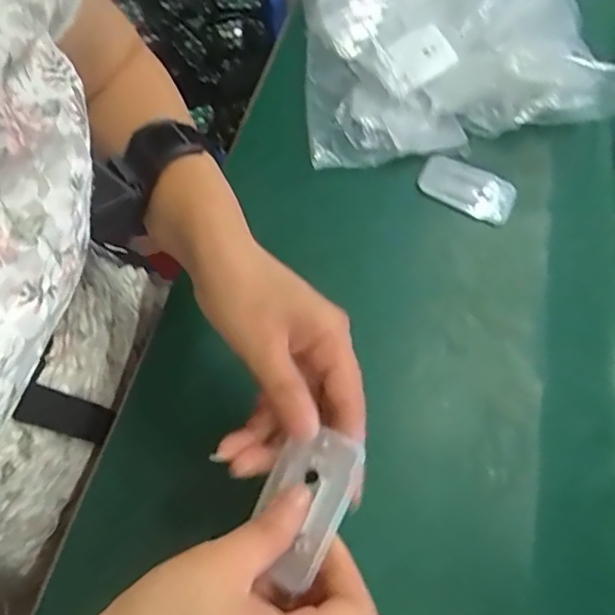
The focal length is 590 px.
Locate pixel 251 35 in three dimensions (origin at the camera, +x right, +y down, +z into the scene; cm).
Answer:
(-6.7, -32.6, 68.7)

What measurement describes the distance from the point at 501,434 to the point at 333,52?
335mm

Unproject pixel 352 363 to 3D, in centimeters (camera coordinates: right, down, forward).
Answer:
(2.1, 2.6, 28.5)

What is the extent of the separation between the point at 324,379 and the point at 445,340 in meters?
0.139

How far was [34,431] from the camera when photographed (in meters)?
0.323

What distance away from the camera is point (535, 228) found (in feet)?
1.517

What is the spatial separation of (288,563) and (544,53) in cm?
41.4

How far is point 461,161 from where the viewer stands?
18.06 inches

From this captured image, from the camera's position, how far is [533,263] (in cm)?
44.8

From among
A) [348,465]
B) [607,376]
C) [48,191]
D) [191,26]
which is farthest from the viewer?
[191,26]

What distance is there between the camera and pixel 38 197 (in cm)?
23.6

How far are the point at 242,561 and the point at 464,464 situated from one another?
0.525ft

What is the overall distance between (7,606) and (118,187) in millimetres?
254

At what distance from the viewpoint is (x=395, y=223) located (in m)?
0.454

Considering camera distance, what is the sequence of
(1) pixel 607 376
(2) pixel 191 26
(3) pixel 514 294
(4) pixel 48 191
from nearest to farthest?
(4) pixel 48 191 → (1) pixel 607 376 → (3) pixel 514 294 → (2) pixel 191 26

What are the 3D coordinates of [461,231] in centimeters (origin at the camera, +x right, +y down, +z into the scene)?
(11.4, -5.7, 44.5)

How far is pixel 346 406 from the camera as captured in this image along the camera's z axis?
28.2cm

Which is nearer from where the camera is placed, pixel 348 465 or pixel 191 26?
pixel 348 465

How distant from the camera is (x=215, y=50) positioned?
0.681 meters

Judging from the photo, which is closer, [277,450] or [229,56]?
[277,450]

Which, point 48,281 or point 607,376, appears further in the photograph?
point 607,376

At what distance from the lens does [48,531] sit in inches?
13.92

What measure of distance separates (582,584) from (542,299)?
0.182 meters
